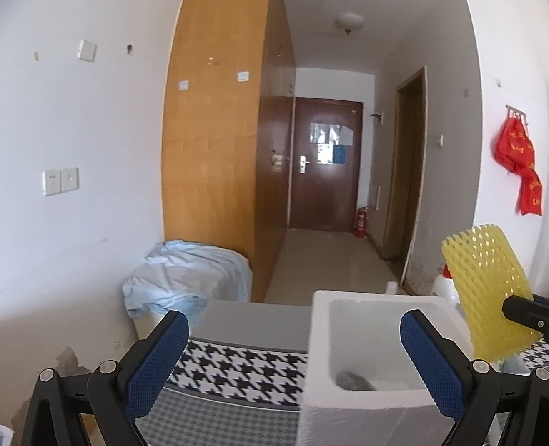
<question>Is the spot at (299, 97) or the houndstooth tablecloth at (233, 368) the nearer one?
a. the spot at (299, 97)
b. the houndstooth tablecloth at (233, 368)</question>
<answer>b</answer>
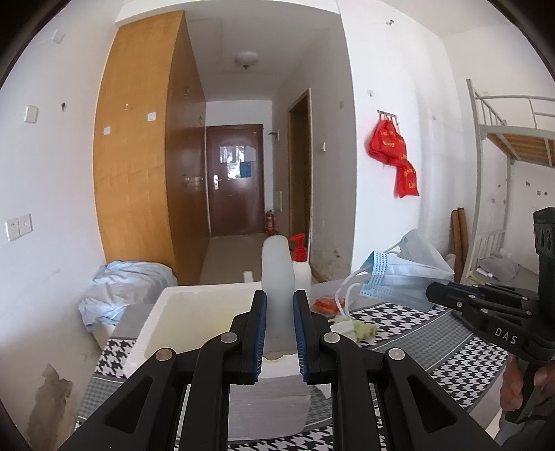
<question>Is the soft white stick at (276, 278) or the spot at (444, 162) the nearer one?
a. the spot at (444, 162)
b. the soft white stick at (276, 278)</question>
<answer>b</answer>
